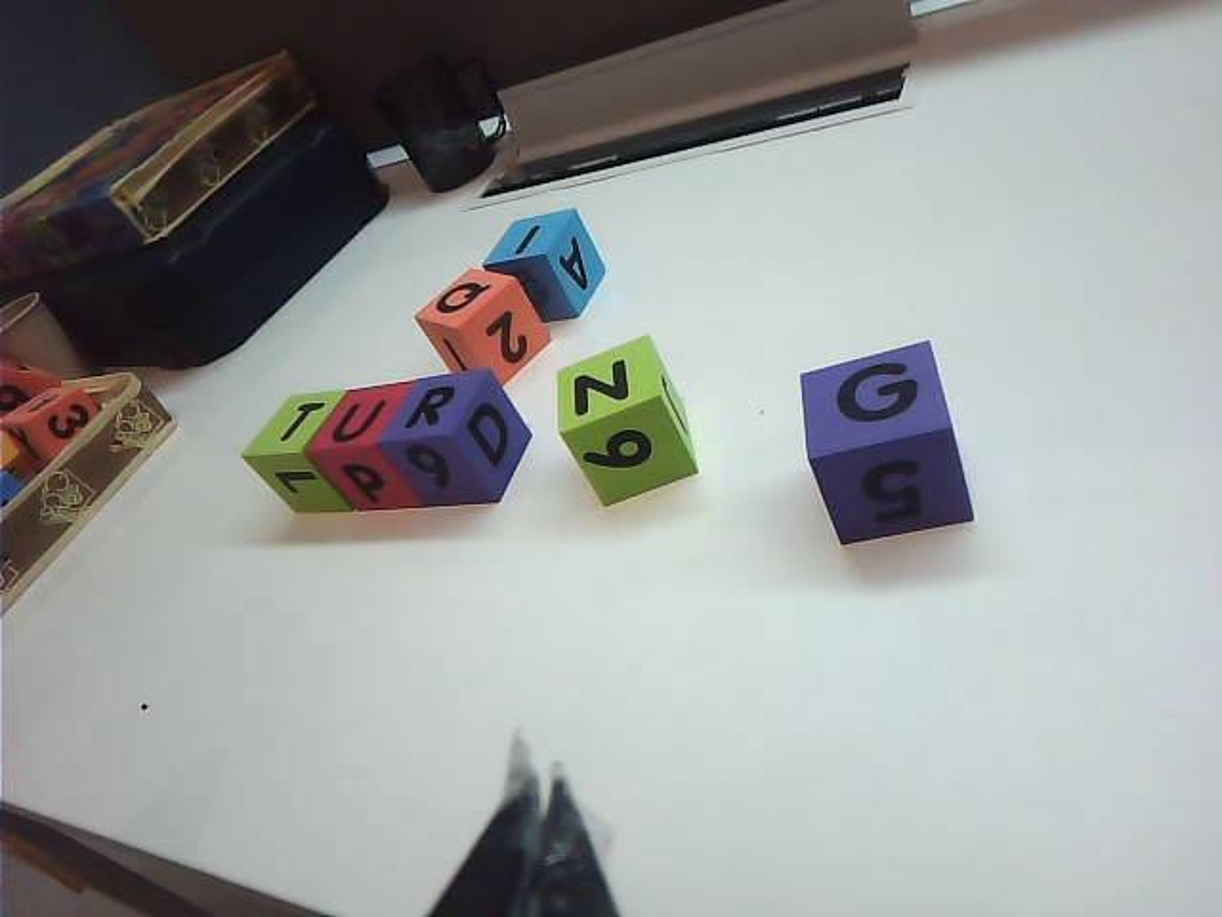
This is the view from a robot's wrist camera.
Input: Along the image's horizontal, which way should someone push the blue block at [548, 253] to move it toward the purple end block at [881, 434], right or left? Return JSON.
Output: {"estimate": "right"}
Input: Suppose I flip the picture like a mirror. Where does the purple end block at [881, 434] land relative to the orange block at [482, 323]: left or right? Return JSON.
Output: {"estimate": "left"}
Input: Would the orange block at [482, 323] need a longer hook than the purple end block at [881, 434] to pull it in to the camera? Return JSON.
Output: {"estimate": "yes"}
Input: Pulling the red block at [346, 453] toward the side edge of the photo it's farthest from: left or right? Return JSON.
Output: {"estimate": "right"}
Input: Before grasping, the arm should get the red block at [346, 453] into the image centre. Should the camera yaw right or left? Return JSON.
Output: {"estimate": "left"}
